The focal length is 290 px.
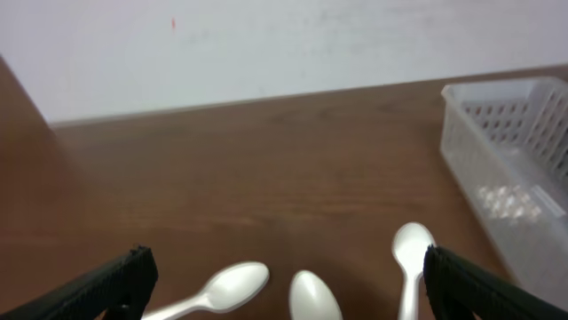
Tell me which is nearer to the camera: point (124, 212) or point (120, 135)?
point (124, 212)

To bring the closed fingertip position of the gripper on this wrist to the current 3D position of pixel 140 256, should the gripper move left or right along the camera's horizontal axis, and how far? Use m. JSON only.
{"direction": "left", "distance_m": 0.044}

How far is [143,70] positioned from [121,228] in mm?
347

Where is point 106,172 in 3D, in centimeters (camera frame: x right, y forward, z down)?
(-28.5, 45.5, 1.8)

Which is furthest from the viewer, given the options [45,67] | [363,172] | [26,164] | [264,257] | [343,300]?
[45,67]

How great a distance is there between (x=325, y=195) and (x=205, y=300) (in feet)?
0.580

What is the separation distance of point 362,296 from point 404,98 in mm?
407

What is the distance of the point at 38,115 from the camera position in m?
0.621

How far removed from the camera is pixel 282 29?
52.1cm

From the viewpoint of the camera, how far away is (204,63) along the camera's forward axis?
556mm

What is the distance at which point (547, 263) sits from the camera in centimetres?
18.7

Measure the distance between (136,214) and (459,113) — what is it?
15.84 inches

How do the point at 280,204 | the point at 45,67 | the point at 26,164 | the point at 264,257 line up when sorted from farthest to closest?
the point at 45,67 → the point at 26,164 → the point at 280,204 → the point at 264,257

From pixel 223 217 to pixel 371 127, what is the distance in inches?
10.95

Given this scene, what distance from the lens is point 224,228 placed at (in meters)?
0.330

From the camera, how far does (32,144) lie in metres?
0.570

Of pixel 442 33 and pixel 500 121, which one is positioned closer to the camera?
pixel 500 121

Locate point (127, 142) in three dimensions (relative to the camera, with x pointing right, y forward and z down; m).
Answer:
(-0.293, 0.529, -0.033)

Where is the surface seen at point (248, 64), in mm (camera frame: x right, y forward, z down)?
(-72, 559, -186)

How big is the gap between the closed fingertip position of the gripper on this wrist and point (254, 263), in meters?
0.187

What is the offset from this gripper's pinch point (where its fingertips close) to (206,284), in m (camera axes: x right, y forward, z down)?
(-0.075, 0.178, 0.084)

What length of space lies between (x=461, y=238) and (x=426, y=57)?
40.4cm

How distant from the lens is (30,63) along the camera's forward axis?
0.555 m

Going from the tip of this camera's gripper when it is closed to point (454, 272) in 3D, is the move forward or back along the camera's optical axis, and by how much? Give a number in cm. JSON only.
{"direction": "back", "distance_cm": 1.8}

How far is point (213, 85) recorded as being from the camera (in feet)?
1.917

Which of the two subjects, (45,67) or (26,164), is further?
(45,67)

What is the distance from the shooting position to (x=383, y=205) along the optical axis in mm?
330
